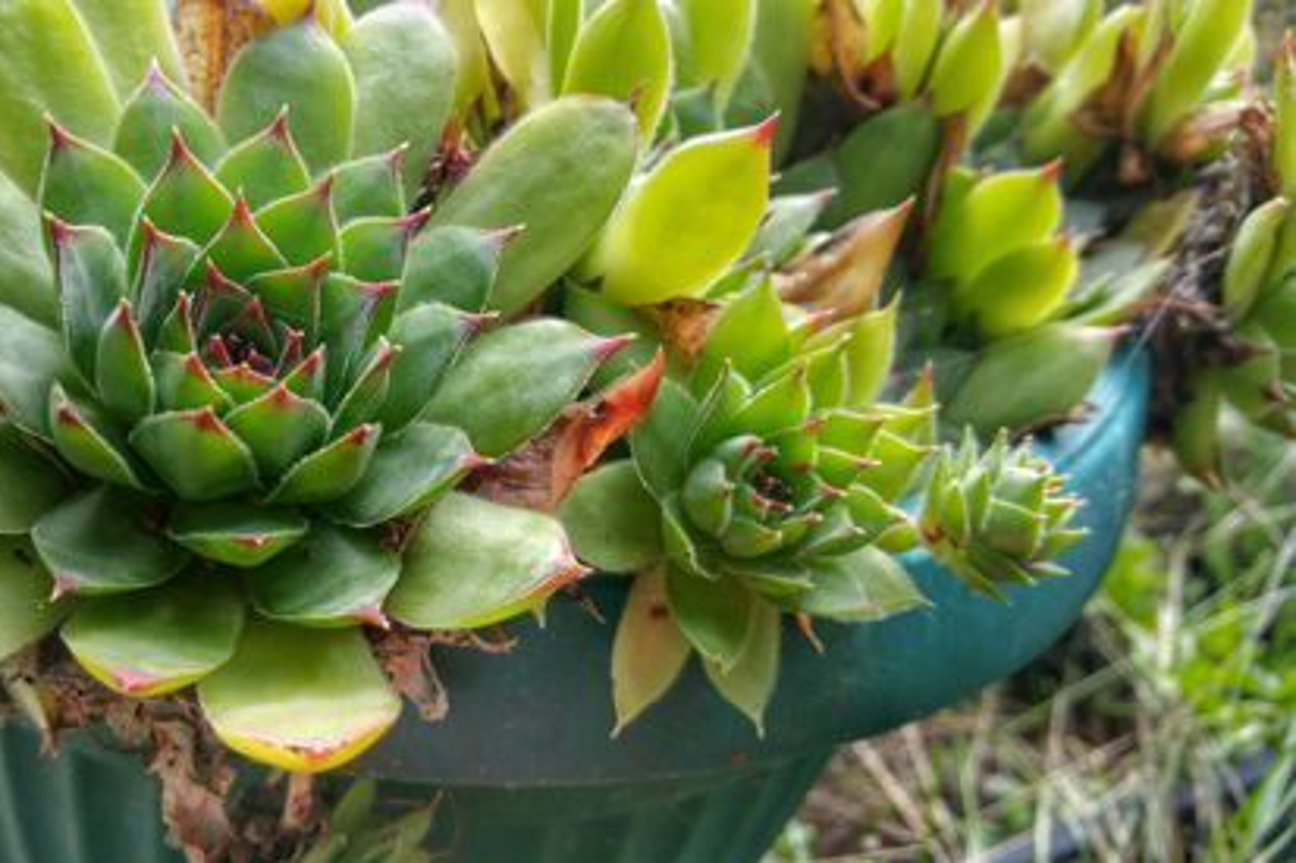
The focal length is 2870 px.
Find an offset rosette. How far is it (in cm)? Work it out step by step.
Location: (996, 516)
Edge pixels: (933, 478), (1062, 550)
Size in the image = sqrt((1062 - 933)**2 + (550 - 478)**2) = 148 px
Real size ~ 2.2 cm
Depth = focal length * real size / size in the image = 2870 * 2.2 / 148 = 42.7 cm
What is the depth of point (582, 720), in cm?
43.0
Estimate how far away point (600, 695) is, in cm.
42.9
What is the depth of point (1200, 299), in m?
0.508
